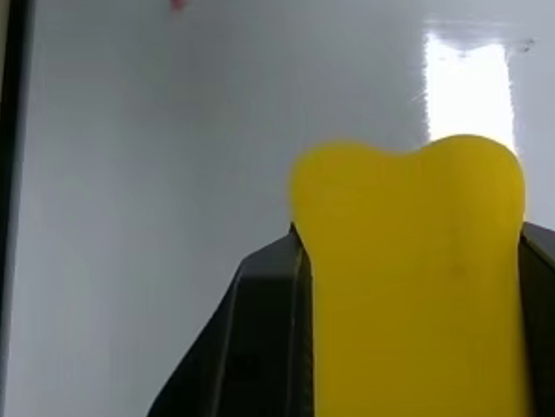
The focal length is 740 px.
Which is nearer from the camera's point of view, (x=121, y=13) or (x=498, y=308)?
(x=498, y=308)

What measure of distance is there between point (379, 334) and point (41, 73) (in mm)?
80

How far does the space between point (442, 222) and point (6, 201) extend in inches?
3.01

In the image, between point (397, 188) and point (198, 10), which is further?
point (198, 10)

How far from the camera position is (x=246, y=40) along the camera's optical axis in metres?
0.128

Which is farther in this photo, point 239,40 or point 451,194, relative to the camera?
point 239,40

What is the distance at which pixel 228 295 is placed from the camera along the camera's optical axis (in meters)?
0.082

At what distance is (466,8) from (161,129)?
0.186 feet

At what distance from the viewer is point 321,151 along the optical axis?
0.324 feet

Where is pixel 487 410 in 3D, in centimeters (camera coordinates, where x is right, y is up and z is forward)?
(2.3, -2.2, 8.0)

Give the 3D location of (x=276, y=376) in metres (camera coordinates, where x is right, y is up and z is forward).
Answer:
(0.000, -0.015, 0.067)

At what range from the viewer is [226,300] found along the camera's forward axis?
81 millimetres

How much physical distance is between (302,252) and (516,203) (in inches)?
1.13

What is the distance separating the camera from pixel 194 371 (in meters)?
0.071

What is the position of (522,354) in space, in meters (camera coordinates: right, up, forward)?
(0.028, -0.017, 0.082)

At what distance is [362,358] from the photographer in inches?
3.25

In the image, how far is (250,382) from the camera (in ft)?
0.221

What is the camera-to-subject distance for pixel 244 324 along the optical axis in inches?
2.95

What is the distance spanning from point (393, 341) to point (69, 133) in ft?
0.235

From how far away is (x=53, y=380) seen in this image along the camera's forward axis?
119mm

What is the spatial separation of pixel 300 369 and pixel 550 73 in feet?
0.256
